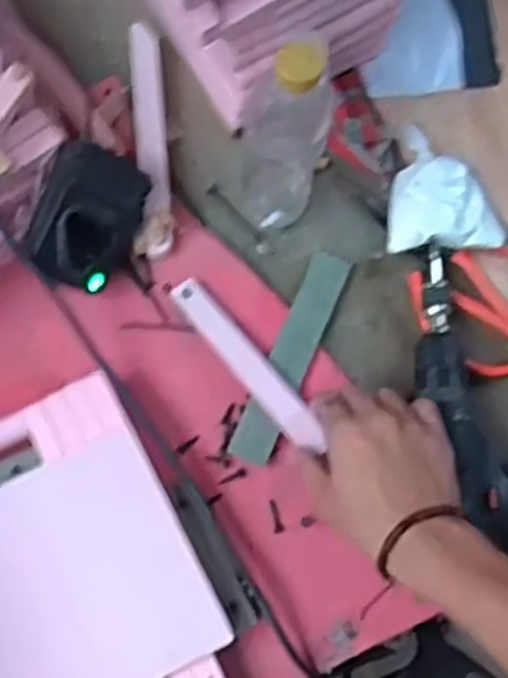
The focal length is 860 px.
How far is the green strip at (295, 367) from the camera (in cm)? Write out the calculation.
Edge pixels: (336, 255), (244, 462)
True size ≈ 16.9 cm
Size in the image = sqrt((336 - 244)^2 + (462 - 255)^2) = 227 px
Distance = focal length * true size / size in the image = 860 * 16.9 / 227 = 64.0 cm
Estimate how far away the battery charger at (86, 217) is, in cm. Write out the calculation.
Edge pixels: (108, 150), (63, 284)
True size ≈ 10.6 cm
Size in the image = sqrt((108 - 63)^2 + (284 - 150)^2) = 141 px
Distance = focal length * true size / size in the image = 860 * 10.6 / 141 = 64.7 cm
